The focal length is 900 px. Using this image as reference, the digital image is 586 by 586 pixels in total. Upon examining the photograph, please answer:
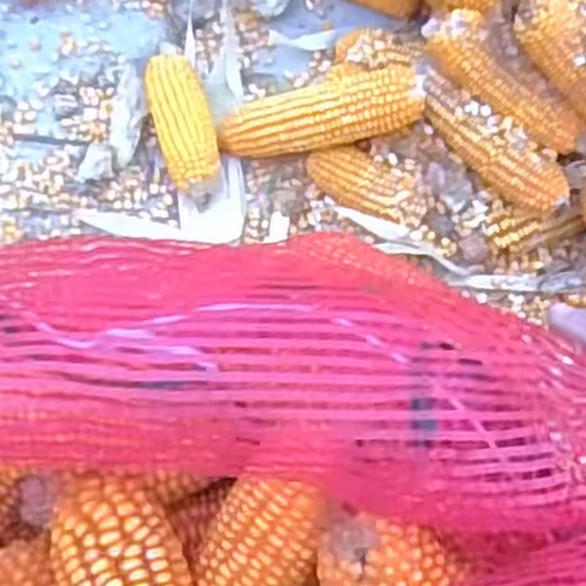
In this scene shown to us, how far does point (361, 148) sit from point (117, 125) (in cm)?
20.5

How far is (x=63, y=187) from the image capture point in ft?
2.437

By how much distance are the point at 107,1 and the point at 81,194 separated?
0.185 metres

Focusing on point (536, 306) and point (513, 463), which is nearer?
point (513, 463)

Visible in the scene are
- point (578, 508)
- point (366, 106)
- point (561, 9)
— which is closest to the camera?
point (578, 508)

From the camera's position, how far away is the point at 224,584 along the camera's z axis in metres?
0.361

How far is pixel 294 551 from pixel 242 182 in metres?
0.439

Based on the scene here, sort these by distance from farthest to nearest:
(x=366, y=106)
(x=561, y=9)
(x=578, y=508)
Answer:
(x=366, y=106) → (x=561, y=9) → (x=578, y=508)

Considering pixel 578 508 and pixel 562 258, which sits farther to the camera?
pixel 562 258

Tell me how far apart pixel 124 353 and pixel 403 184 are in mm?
440

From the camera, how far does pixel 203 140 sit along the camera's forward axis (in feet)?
2.369

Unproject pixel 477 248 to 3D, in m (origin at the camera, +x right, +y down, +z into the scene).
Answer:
(0.148, -0.036, 0.717)

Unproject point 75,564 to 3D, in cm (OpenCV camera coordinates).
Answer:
(-8.2, 10.3, 34.6)

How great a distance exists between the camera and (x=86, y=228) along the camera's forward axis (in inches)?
29.11

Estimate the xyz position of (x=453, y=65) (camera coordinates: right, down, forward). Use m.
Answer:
(0.121, -0.172, 0.670)

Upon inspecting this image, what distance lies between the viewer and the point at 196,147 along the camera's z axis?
0.718 metres

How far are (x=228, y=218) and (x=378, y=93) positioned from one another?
6.44 inches

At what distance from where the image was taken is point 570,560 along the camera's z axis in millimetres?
297

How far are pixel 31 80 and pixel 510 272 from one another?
438 millimetres

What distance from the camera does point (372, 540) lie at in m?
0.344

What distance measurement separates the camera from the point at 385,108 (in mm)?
674

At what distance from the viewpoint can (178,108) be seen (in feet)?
2.369
